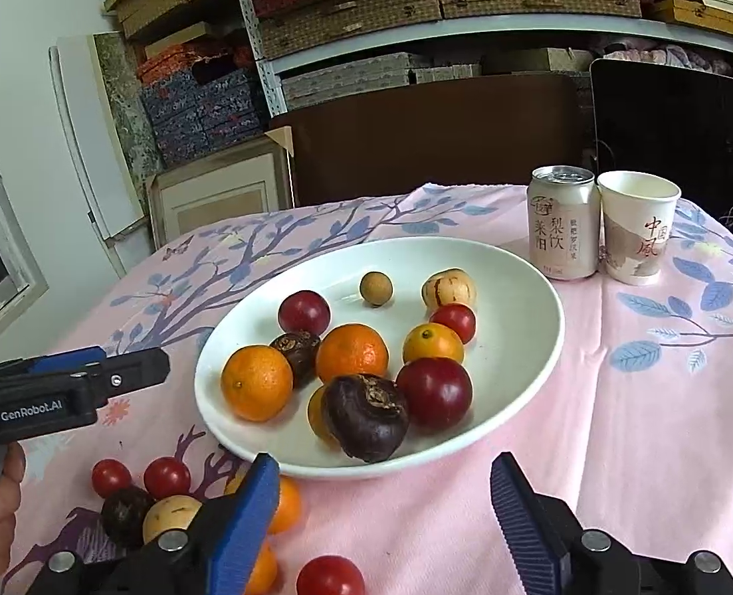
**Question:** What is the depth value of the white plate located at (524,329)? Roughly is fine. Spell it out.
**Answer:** Twenty-five centimetres.

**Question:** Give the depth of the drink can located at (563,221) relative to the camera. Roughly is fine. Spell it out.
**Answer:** Twenty-nine centimetres.

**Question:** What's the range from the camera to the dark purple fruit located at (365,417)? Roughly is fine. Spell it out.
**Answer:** Seventeen centimetres.

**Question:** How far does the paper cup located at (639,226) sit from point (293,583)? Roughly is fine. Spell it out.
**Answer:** Thirty-three centimetres.

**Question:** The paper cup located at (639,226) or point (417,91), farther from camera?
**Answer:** Point (417,91).

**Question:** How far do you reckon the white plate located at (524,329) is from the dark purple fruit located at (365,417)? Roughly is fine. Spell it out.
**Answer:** Fourteen centimetres.

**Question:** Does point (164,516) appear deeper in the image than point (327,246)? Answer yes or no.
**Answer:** No.

